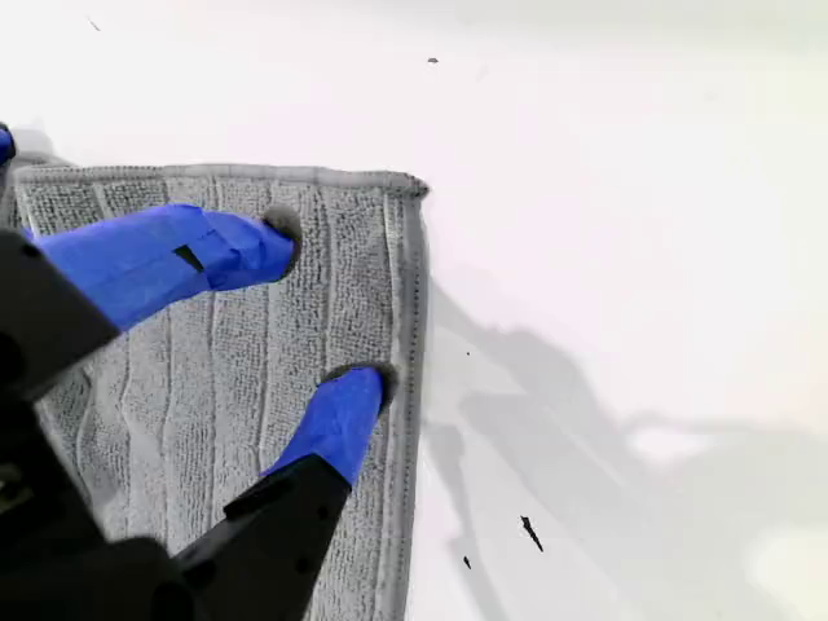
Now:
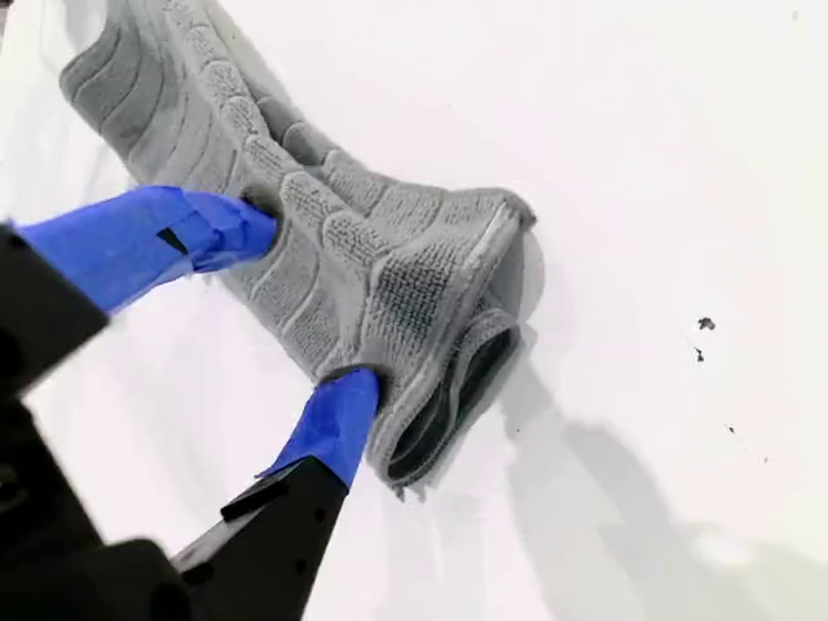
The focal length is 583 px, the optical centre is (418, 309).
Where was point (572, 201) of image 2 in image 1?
out of view
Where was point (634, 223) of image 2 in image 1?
out of view
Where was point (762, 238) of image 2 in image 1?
out of view
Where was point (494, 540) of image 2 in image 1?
out of view
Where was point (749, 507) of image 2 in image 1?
out of view
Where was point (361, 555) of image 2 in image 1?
out of view
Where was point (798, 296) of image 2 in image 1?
out of view
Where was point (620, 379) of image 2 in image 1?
out of view
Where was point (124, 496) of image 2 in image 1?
out of view
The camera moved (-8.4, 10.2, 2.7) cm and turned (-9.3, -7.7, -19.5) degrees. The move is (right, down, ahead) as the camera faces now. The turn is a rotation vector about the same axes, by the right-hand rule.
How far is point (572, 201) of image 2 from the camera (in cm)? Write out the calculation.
In image 1: out of view, so can't triangulate
Depth ~ 18.0 cm
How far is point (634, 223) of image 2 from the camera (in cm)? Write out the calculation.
In image 1: out of view, so can't triangulate
Depth ~ 17.0 cm
